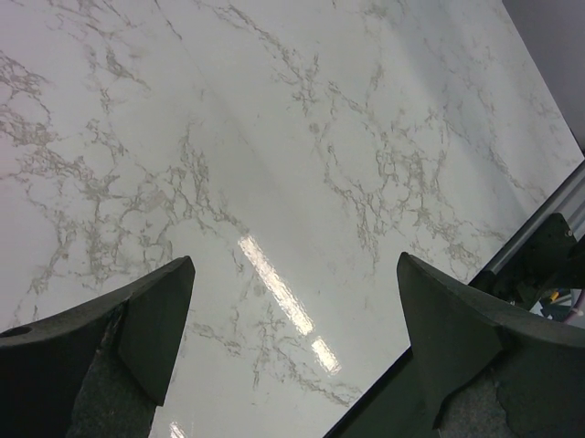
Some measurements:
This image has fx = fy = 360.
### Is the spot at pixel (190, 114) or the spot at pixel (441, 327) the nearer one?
Going with the spot at pixel (441, 327).

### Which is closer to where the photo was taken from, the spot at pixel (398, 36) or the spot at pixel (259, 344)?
That would be the spot at pixel (259, 344).

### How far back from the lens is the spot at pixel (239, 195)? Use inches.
I'd say 14.7 inches.

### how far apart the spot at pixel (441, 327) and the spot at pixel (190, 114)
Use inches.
Roughly 13.1 inches.

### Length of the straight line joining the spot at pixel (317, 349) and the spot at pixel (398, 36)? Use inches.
16.5 inches

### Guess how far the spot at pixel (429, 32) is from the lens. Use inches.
Estimated at 20.0 inches.

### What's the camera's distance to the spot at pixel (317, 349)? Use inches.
Looks like 15.2 inches.

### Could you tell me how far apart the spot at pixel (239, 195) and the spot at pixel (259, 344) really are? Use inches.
6.1 inches or so.

